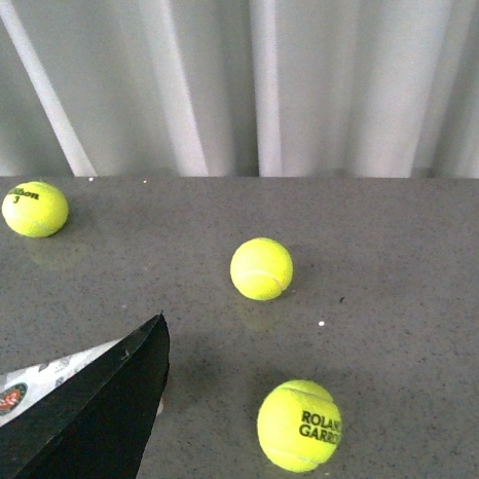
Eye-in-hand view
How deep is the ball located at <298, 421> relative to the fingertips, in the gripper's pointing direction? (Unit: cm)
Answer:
11.8 cm
